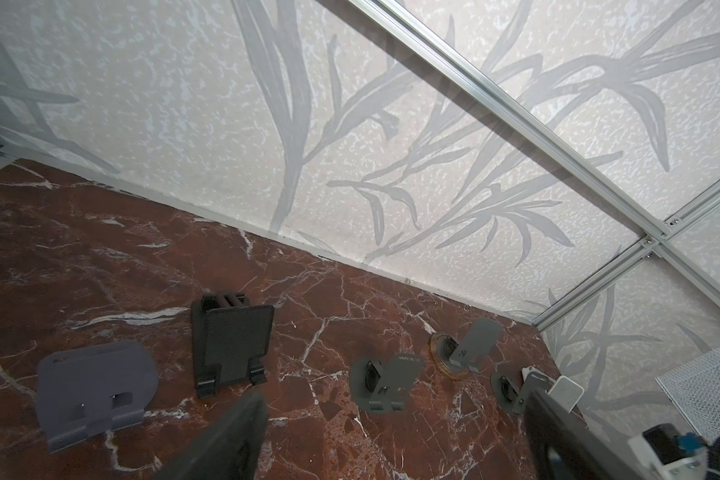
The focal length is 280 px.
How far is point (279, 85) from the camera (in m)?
0.406
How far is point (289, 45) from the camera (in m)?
0.377
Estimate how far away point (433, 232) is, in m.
0.619
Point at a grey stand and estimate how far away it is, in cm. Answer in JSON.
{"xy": [382, 383], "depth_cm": 38.1}
